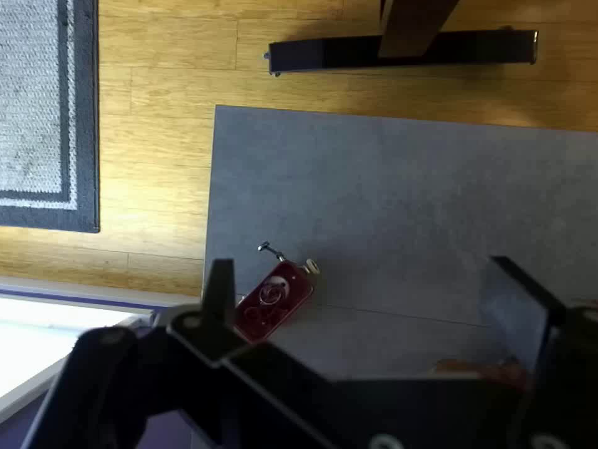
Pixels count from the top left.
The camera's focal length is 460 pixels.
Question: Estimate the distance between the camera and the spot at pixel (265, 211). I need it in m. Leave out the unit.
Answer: 0.555

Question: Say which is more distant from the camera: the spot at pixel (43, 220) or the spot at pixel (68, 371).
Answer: spot at pixel (43, 220)

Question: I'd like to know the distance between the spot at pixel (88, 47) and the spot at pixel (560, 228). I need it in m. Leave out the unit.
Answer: 1.453

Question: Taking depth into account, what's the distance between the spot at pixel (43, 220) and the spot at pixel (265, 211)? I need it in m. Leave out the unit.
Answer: 1.276

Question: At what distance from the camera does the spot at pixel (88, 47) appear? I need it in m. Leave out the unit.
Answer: 1.441

